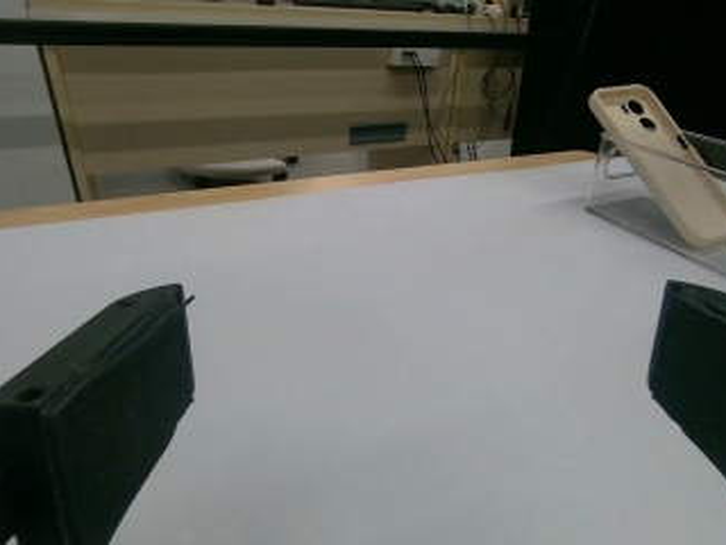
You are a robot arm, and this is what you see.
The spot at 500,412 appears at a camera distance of 9 in.
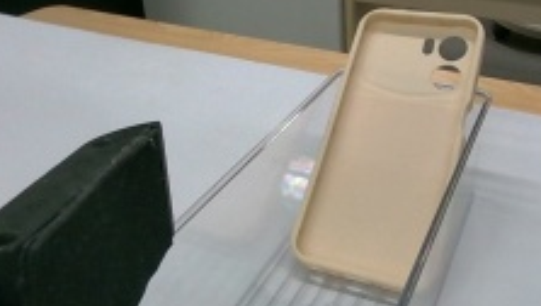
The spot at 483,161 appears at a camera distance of 14 in.
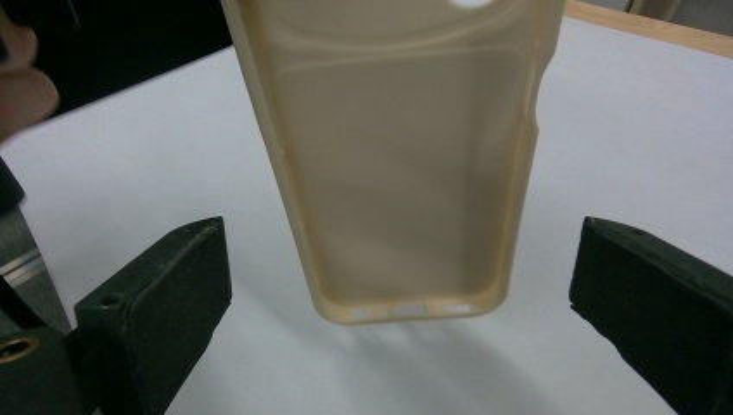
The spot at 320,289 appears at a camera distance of 6 in.
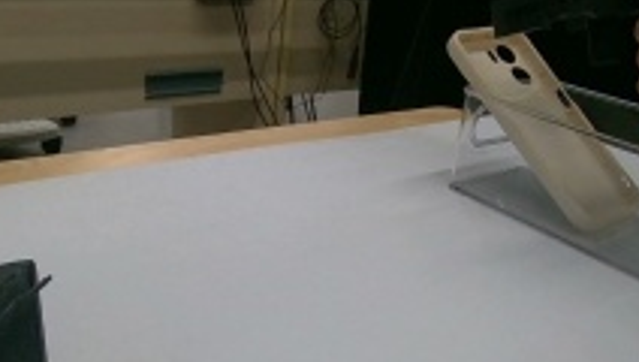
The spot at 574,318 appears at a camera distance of 13 in.
